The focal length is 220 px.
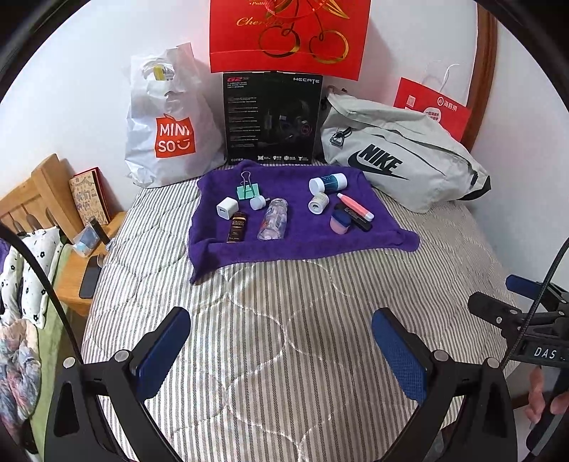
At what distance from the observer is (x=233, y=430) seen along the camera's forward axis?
0.579 ft

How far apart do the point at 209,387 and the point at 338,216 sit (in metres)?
0.310

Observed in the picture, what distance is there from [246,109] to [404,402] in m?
0.581

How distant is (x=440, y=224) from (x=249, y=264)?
0.438 meters

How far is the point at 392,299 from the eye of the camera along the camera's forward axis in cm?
29.3

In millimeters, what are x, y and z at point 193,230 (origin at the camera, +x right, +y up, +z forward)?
(-131, 25, 310)

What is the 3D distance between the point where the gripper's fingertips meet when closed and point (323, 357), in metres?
0.157

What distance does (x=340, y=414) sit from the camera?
0.191 m

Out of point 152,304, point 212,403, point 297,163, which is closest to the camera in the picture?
point 212,403

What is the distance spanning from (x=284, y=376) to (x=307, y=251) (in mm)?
180

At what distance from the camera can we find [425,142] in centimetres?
33.9

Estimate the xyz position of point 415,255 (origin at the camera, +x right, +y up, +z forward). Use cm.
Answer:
(24.7, -1.6, 34.8)

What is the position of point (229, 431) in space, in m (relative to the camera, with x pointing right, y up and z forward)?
(-0.059, -0.207, 0.175)

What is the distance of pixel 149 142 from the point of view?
35.1 cm

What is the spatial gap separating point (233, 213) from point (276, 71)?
1.008 feet

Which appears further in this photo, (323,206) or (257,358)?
(323,206)

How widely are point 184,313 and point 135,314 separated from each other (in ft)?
0.776

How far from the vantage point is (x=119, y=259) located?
315mm

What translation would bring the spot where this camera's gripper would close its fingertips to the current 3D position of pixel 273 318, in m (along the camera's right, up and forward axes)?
(-0.010, -0.058, 0.142)

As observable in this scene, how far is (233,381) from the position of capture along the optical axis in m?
0.217

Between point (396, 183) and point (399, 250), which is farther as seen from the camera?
point (396, 183)

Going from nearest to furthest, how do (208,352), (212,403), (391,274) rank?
(212,403) < (208,352) < (391,274)

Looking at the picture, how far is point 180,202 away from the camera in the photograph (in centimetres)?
41.4

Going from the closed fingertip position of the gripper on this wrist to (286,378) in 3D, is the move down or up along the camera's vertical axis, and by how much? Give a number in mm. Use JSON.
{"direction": "down", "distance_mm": 118}

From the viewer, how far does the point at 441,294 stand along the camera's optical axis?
29.6 cm

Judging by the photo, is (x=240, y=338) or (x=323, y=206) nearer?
(x=240, y=338)

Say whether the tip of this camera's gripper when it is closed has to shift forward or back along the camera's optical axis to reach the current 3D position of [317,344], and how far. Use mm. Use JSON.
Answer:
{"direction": "forward", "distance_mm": 120}
